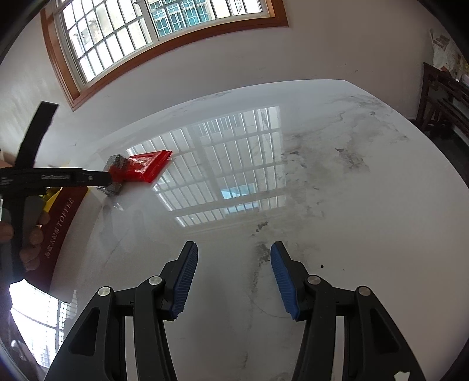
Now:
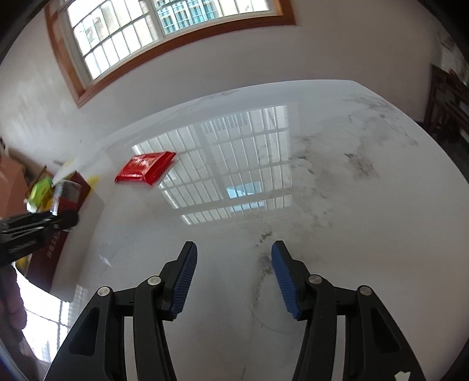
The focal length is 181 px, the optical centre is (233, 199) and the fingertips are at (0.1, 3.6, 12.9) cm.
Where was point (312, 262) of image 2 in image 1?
[307, 253]
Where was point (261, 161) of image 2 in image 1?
[255, 160]
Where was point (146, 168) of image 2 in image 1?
[144, 167]
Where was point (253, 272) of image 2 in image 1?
[250, 269]
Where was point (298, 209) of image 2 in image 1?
[292, 201]
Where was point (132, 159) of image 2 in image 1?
[127, 160]
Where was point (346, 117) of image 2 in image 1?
[337, 115]
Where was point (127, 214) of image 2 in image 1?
[124, 214]
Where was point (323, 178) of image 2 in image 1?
[314, 171]
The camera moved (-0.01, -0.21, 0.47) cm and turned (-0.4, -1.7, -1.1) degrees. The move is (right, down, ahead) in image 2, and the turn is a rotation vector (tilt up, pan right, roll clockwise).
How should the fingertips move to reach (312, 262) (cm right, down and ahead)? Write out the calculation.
Match in image 1: (307, 253)
Lens distortion: too large to triangulate
Depth by eye ≈ 11.5 cm
Right of the camera ≈ 5.7 cm
Down from the camera ≈ 4.5 cm
From the fingertips = (right, down, depth) - fingertips = (5.7, 4.5, 11.5) - (0.1, 3.6, 12.9) = (5.6, 0.9, -1.4) cm
Is that point where the fingertips would close? no
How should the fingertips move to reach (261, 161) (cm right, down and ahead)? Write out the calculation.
Match in image 1: (255, 160)
Lens distortion: small
With the camera's turn undone = (255, 160) rotated by (0.4, 1.7, 1.1) degrees = (261, 159)
Disparity in y = 159 - 161 = -2 px, too small to triangulate
Depth by eye ≈ 19.9 cm
Right of the camera ≈ 3.2 cm
Down from the camera ≈ -4.3 cm
From the fingertips = (right, down, depth) - fingertips = (3.2, -4.3, 19.9) - (0.1, 3.6, 12.9) = (3.1, -7.9, 7.0) cm
Is that point where the fingertips would close? no
